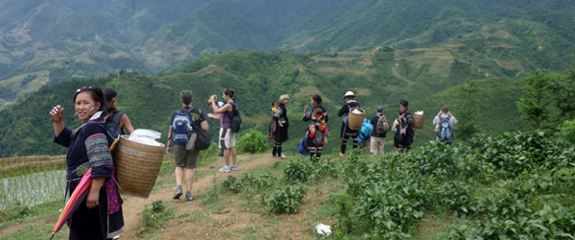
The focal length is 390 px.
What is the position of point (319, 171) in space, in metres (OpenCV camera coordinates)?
(0.51, 0.81, 6.23)

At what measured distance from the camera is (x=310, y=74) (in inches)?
2901

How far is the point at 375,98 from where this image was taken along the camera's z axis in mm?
66812

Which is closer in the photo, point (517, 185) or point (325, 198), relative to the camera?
point (517, 185)

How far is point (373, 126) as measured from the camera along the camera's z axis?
8.95 metres

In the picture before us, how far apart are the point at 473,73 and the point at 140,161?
76083 millimetres

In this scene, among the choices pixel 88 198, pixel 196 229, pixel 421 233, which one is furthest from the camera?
pixel 196 229

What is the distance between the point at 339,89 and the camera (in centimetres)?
7181

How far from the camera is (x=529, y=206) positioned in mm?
3430

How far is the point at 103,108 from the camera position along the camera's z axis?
10.3 ft

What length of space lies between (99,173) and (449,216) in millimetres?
3252

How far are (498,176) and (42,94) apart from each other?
66207 mm

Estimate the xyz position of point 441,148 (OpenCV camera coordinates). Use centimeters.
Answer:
(209, 38, 534)

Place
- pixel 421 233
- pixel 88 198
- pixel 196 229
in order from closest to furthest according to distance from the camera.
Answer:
pixel 88 198, pixel 421 233, pixel 196 229

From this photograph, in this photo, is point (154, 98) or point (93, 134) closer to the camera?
point (93, 134)

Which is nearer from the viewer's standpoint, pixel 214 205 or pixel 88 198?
pixel 88 198

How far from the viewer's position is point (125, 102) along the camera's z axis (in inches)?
2121

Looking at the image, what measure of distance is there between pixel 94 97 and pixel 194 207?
277 cm

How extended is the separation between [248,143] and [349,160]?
629cm

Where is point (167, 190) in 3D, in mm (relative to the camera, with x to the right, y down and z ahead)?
(-2182, 1278, 7137)

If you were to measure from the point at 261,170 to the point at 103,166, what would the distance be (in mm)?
5446

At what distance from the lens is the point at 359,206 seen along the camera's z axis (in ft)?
12.7

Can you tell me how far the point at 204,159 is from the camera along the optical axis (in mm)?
12227
